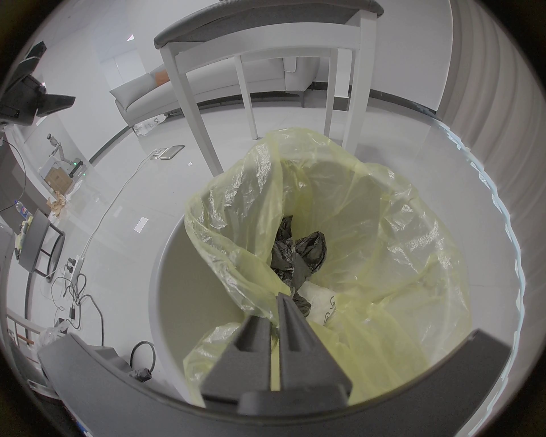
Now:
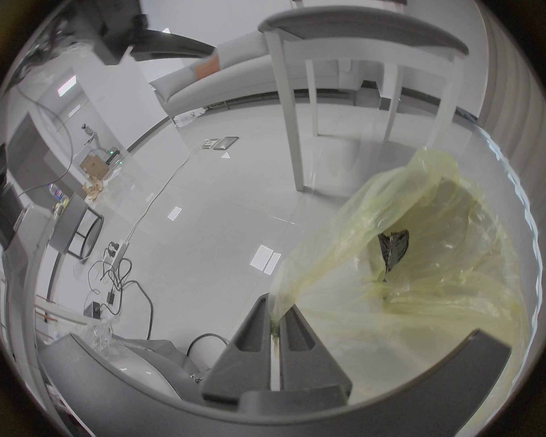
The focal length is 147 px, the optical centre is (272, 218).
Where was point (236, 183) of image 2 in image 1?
[172, 193]
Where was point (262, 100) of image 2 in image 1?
[220, 106]
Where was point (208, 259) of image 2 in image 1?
[143, 270]
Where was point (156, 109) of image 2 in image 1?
[118, 118]
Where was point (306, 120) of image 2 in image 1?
[251, 124]
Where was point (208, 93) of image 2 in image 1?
[164, 101]
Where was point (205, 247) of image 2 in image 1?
[140, 258]
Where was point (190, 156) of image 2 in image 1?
[140, 168]
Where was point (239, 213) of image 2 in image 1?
[170, 223]
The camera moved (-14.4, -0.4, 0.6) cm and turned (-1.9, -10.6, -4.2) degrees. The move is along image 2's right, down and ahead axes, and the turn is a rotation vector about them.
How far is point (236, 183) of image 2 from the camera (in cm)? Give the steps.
Match in image 1: (172, 193)
Lens distortion: too large to triangulate
Estimated depth: about 57.1 cm
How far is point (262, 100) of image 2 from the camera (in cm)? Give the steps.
Match in image 1: (220, 106)
Lens distortion: too large to triangulate
Estimated depth: about 124.6 cm
